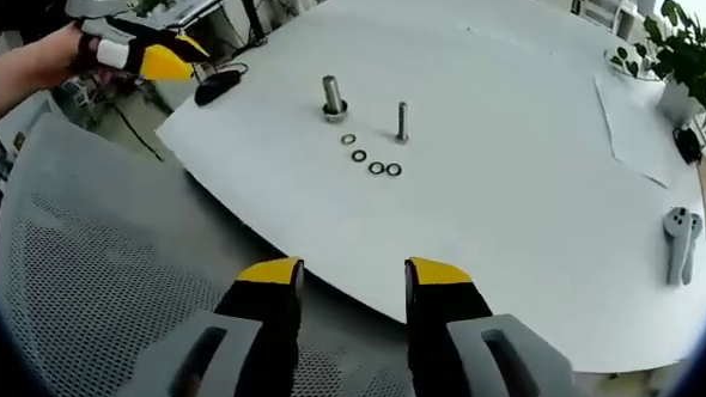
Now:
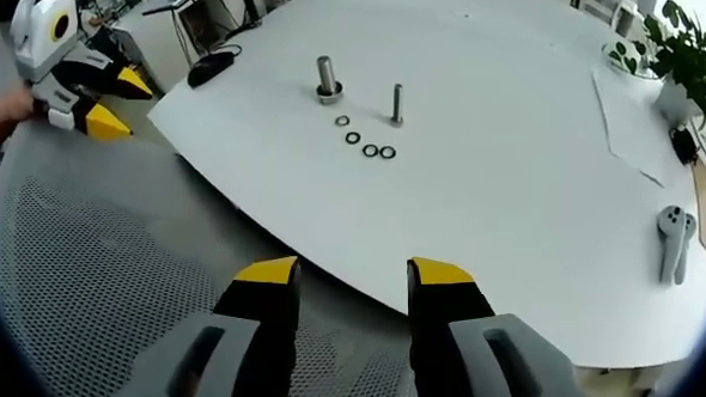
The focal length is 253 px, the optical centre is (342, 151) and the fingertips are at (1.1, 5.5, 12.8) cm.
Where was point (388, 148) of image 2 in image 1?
[394, 165]
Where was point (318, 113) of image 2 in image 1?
[325, 131]
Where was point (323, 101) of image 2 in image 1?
[330, 119]
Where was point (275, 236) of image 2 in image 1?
[281, 251]
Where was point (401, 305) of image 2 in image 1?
[400, 314]
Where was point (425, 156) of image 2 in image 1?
[430, 171]
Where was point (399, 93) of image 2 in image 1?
[403, 111]
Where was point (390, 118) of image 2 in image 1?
[395, 136]
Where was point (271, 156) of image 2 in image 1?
[277, 174]
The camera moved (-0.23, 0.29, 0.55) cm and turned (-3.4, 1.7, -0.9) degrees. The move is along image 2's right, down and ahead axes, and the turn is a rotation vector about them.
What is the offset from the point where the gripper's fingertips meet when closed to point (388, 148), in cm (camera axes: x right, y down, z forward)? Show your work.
Same point in image 1: (394, 165)
Lens distortion: small
Without the rotation = (394, 165) rotated by (3.4, -1.7, 0.9) degrees = (386, 151)
Disparity in y = 151 - 148 = 3 px, too small to triangulate
Estimated depth ~ 29.6 cm
Right of the camera = (x - centre x) * depth / focal length = (388 - 342) * 29.6 / 253 = 5.4 cm
Down from the camera = (y - centre y) * depth / focal length = (148 - 151) * 29.6 / 253 = -0.4 cm
Offset = (right, down, depth) - fingertips = (5.4, -0.4, 29.6) - (1.1, 5.5, 12.8) = (4.3, -5.9, 16.8) cm
If I closed now, would that point be between the fingertips? no
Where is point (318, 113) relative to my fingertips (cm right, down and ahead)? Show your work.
Same point in image 1: (325, 131)
Lens distortion: small
Without the rotation = (325, 131) rotated by (3.4, -1.7, 0.9) degrees = (318, 115)
Disparity in y = 115 - 113 = 2 px, too small to triangulate
Estimated depth ~ 34.6 cm
Right of the camera = (x - centre x) * depth / focal length = (318 - 342) * 34.6 / 253 = -3.3 cm
Down from the camera = (y - centre y) * depth / focal length = (113 - 151) * 34.6 / 253 = -5.2 cm
Offset = (right, down, depth) - fingertips = (-3.3, -5.2, 34.6) - (1.1, 5.5, 12.8) = (-4.4, -10.7, 21.8) cm
If I closed now, would that point be between the fingertips? no
